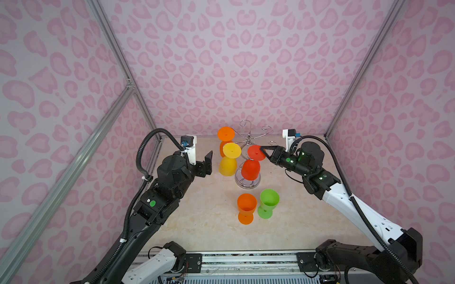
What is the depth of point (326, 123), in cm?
119.7
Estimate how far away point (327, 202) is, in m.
0.53
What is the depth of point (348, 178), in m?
1.07
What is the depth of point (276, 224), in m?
0.85
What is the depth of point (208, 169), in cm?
58.8
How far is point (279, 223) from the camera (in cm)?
85.7
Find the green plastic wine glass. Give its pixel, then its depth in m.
(269, 198), 0.824 m
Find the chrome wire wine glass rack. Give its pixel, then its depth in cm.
(244, 141), 76.6 cm
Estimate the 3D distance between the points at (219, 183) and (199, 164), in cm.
46.6
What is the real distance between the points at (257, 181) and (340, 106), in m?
0.69
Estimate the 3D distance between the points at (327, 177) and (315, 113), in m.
0.70
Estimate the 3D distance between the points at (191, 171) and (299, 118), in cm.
87.5
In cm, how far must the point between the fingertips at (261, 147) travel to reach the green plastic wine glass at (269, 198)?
26.4
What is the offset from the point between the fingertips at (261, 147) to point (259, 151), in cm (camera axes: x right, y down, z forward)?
-0.9, 1.4, -0.8
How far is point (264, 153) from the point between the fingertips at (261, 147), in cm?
3.3
